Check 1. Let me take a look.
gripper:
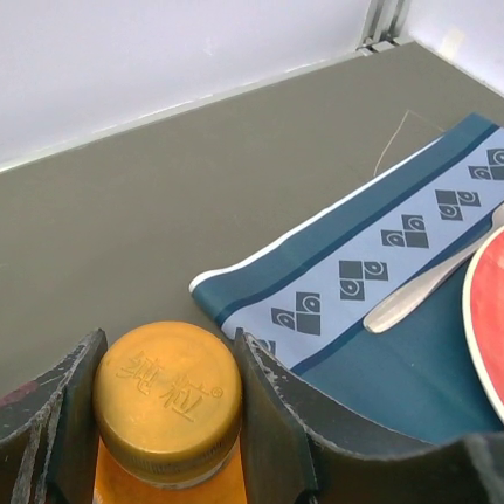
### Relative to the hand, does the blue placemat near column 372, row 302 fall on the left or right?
right

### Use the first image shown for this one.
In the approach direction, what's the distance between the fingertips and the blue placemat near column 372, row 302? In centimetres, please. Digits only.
9.0

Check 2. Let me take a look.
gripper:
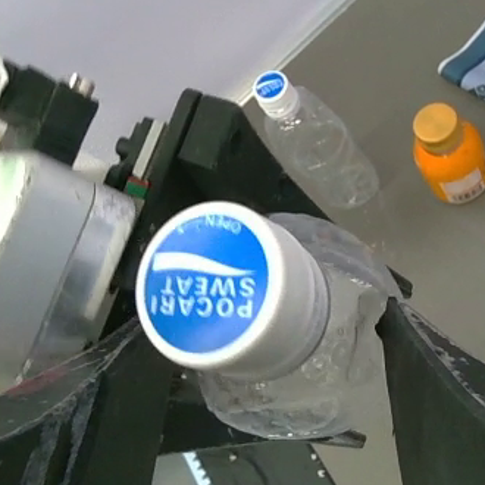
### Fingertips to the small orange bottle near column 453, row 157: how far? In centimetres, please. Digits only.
40.7

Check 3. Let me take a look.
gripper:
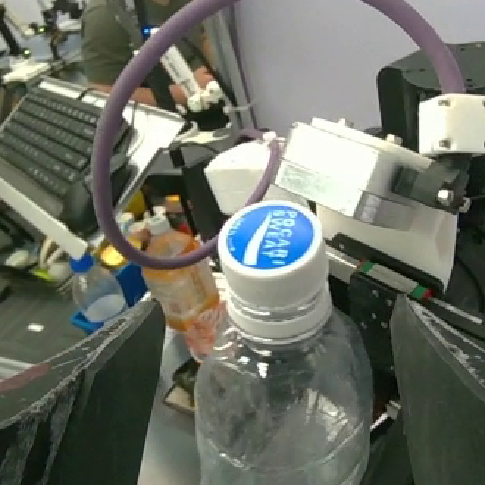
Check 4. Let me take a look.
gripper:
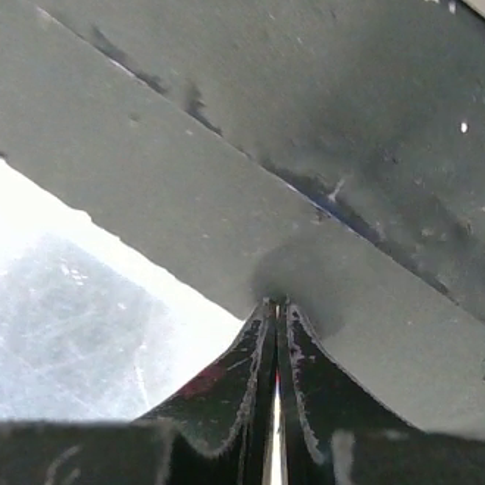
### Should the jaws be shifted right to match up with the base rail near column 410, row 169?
Yes

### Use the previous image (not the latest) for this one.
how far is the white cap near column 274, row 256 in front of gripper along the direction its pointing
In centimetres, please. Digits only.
1.4

